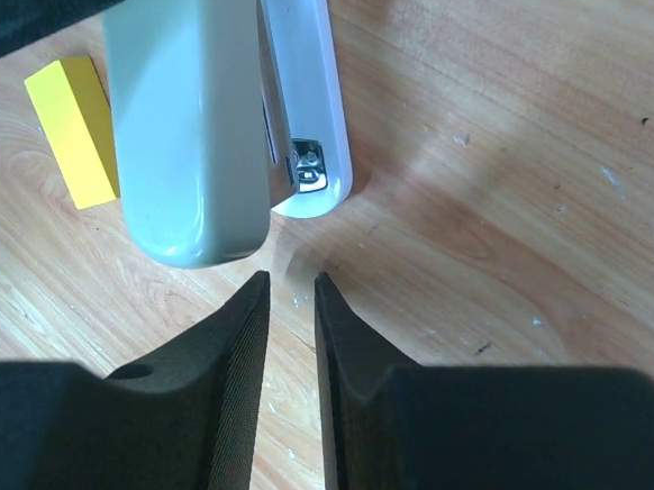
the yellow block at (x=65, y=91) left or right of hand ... Left
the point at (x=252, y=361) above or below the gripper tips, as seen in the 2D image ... Below
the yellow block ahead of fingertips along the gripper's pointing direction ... 0.056 meters
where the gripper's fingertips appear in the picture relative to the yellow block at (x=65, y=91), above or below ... Below
